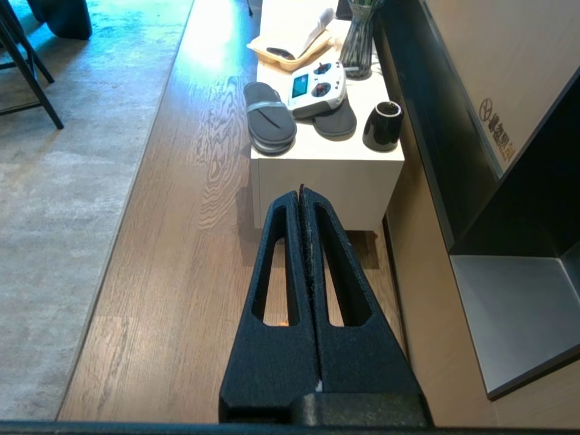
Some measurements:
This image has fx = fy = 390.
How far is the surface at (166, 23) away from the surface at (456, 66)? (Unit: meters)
Approximately 1.863 m

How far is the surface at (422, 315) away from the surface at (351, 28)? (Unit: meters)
Approximately 0.810 m

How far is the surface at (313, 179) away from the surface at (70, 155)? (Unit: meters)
Approximately 1.062 m

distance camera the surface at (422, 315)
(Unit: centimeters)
Approximately 98.0 cm

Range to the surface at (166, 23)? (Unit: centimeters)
Approximately 216.7 cm

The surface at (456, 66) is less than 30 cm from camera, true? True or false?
False

